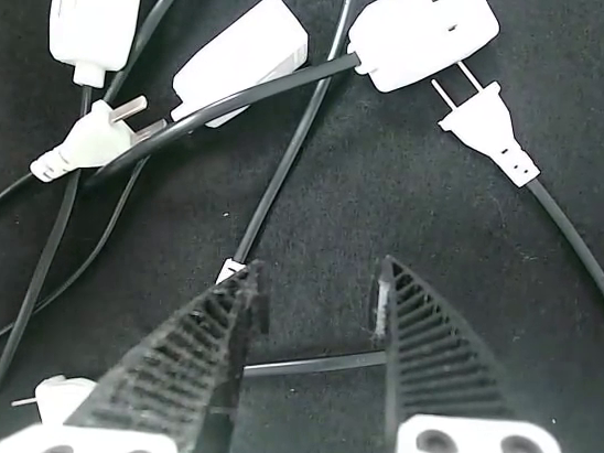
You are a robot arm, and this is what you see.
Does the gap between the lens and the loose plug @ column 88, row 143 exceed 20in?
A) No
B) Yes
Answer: A
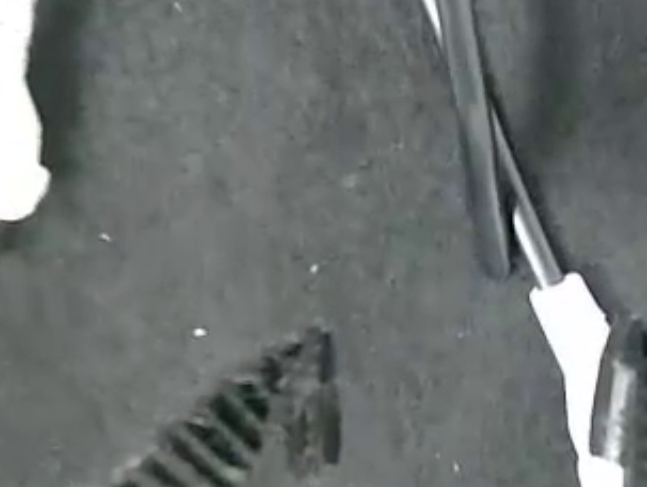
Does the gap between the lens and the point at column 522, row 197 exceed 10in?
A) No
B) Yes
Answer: A
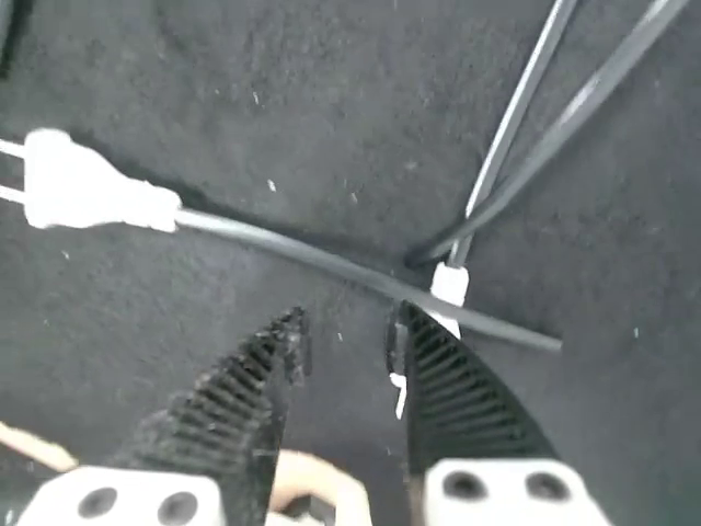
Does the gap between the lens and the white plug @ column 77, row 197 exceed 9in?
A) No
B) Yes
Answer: A
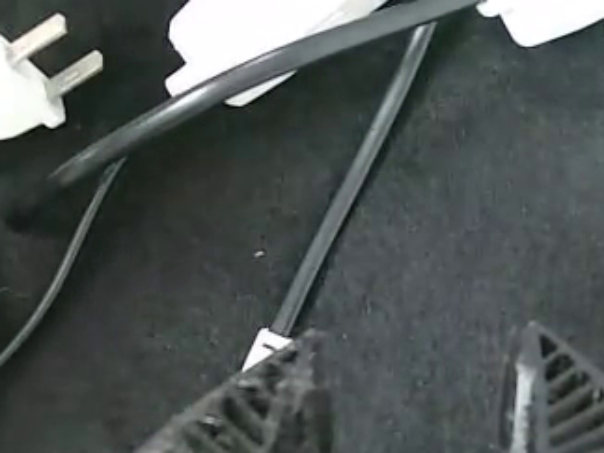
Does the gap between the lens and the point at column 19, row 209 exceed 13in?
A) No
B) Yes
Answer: A
